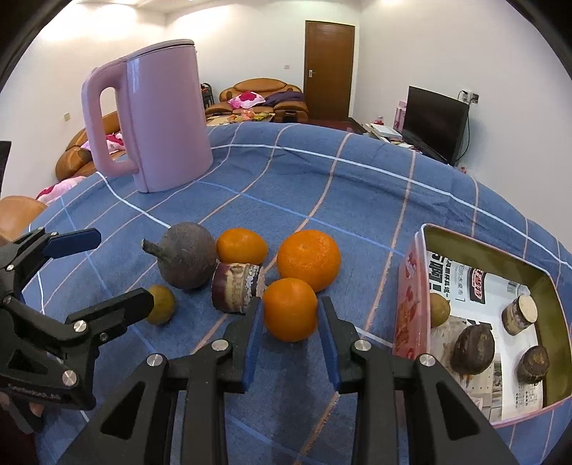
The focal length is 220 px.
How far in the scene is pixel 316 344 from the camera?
13.3 centimetres

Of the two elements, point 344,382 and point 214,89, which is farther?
point 214,89

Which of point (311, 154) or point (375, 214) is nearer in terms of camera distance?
point (375, 214)

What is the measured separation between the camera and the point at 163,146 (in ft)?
0.783

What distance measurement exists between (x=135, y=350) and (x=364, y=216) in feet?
0.801

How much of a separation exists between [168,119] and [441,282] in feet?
1.183

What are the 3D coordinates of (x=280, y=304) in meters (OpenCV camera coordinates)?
(-0.004, 0.032, 0.118)

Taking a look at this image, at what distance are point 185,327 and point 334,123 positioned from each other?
4.215 m

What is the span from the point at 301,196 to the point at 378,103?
3.145 metres

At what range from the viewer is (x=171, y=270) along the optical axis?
0.131 m

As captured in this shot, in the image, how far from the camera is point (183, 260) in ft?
0.431

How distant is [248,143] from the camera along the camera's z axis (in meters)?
0.305

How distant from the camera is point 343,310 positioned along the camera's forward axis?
5.96 inches

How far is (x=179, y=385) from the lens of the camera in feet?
0.198

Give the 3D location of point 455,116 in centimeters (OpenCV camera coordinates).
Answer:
(106.3, -82.1, 89.9)

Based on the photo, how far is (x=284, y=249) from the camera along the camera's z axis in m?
0.157

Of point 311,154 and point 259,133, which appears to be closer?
point 311,154
